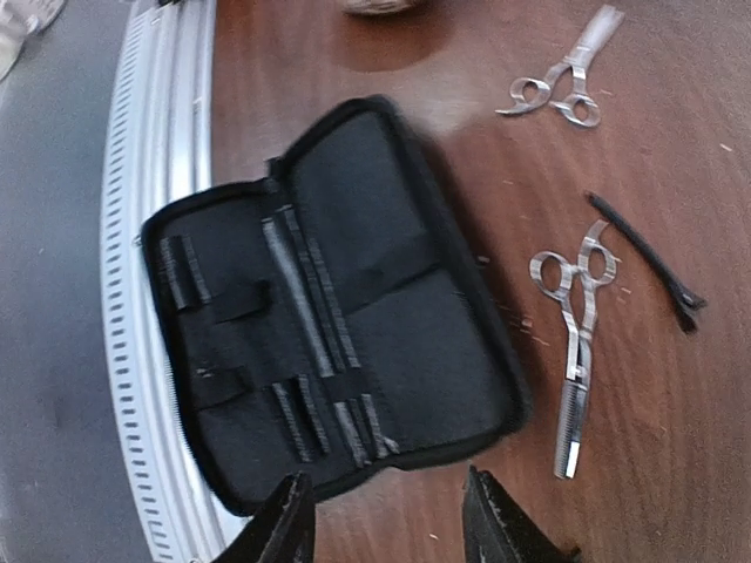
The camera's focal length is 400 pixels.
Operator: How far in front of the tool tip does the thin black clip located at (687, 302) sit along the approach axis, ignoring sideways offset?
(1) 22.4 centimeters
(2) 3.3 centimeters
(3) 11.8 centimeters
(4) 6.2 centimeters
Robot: 3
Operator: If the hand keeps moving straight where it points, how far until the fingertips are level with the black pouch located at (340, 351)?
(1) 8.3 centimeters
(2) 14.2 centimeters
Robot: 2
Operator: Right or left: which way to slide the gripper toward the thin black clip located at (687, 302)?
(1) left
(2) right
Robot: 2
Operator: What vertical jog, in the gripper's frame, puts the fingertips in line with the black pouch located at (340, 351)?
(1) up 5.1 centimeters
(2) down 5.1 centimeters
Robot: 2
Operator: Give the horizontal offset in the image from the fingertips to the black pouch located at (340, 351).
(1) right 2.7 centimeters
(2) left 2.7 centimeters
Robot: 2
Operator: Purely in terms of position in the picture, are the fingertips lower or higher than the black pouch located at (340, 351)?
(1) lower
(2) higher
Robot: 1
